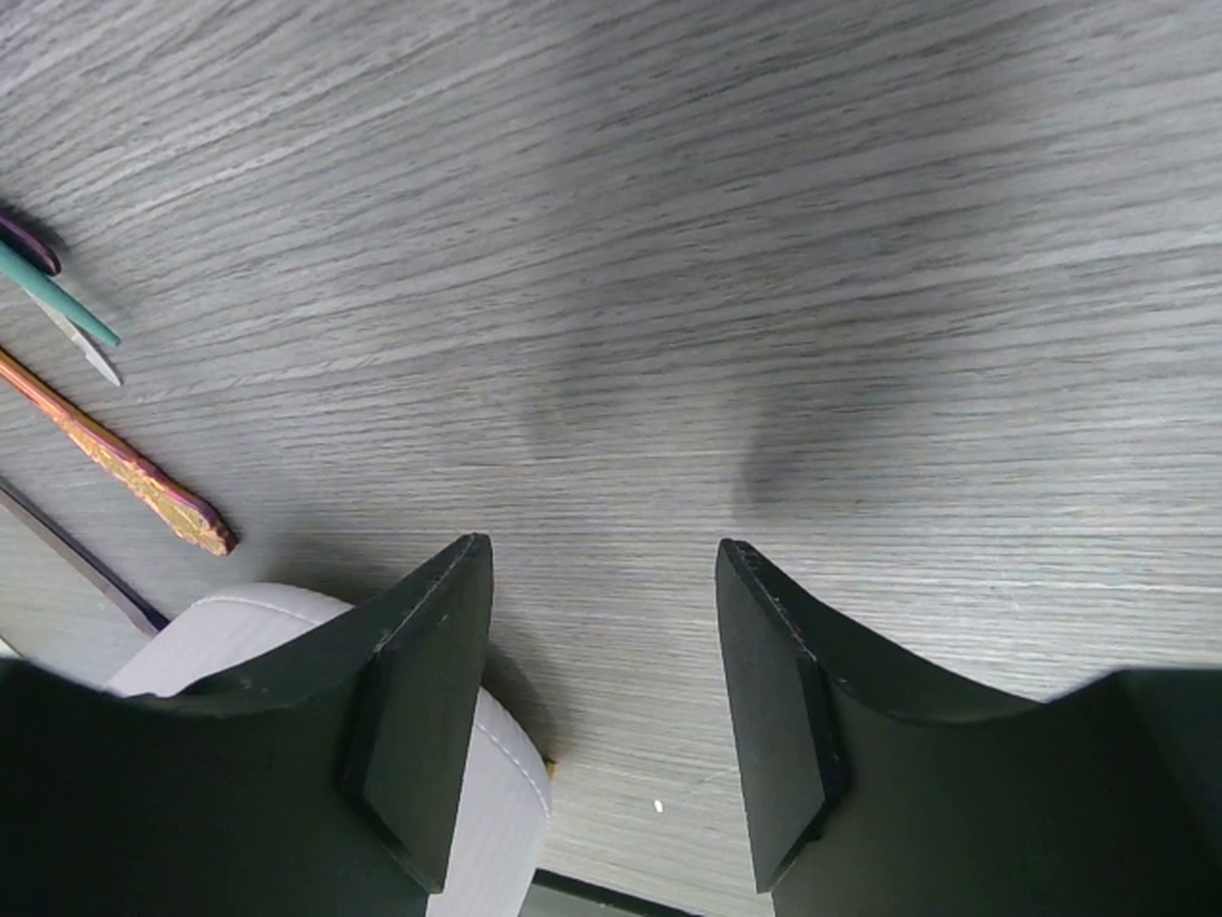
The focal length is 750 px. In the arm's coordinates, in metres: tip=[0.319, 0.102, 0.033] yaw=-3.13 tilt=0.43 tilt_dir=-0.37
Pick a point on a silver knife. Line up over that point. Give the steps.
Silver knife: pixel (100, 363)
Where the gripper would land: (636, 487)
Offset right in the image ≈ -0.163 m
Offset up in the image ≈ -0.008 m, after correcting for the viewing angle (in raw pixels, the point is above the landing spot)
Image right, in the arm's axes = (cos(yaw), sin(yaw)) = (cos(-3.13), sin(-3.13)) = (-1.000, -0.012)
Image up, in the arm's axes = (-sin(yaw), cos(yaw)) = (0.012, -1.000)
Move = offset right × image right + offset up × image up = -0.163 × (-1.000, -0.012) + (-0.008) × (0.012, -1.000) = (0.163, 0.010) m
New position = tip + move = (0.319, 0.102) + (0.163, 0.010) = (0.482, 0.112) m
Length of the move = √(0.163² + 0.010²) = 0.163 m
Lined up to begin with (within 0.02 m)? 0.163 ≥ 0.02, so no
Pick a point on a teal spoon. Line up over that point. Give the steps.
Teal spoon: pixel (14, 266)
Where the gripper would land: (636, 487)
Offset right in the image ≈ -0.157 m
Offset up in the image ≈ 0.028 m
Image right, in the arm's axes = (cos(yaw), sin(yaw)) = (cos(-3.13), sin(-3.13)) = (-1.000, -0.012)
Image up, in the arm's axes = (-sin(yaw), cos(yaw)) = (0.012, -1.000)
Move = offset right × image right + offset up × image up = -0.157 × (-1.000, -0.012) + 0.028 × (0.012, -1.000) = (0.157, -0.026) m
New position = tip + move = (0.319, 0.102) + (0.157, -0.026) = (0.476, 0.076) m
Length of the move = √(0.157² + (-0.026)²) = 0.159 m
Lined up to begin with (within 0.02 m)? 0.159 ≥ 0.02, so no
